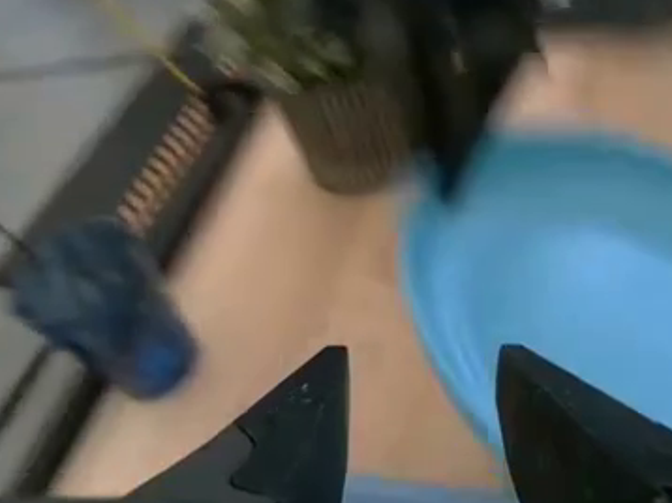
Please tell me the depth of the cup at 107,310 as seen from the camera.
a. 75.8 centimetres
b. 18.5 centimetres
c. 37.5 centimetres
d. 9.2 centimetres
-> c
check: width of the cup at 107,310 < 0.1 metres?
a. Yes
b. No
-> a
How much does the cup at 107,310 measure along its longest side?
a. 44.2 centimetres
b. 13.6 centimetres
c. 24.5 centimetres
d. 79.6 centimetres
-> b
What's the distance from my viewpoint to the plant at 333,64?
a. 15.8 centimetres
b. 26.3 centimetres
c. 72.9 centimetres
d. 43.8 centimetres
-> d
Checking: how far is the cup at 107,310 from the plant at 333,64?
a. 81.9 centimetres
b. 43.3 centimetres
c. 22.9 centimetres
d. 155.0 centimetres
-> c
